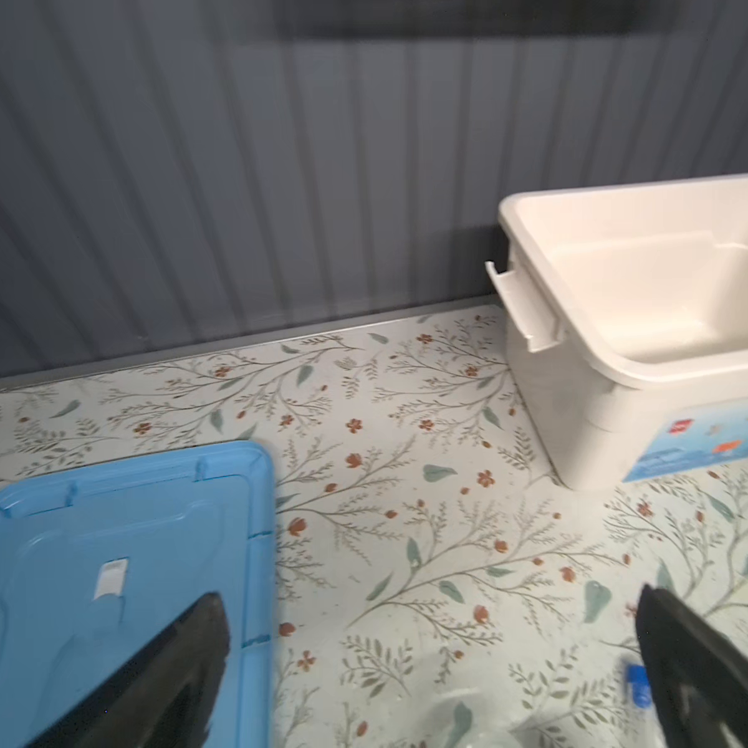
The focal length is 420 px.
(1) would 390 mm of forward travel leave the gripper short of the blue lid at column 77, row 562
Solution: no
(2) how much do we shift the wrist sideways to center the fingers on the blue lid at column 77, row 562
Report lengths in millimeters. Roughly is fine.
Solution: 279 left
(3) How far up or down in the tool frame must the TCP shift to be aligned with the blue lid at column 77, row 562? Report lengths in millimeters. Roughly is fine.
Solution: 186 down
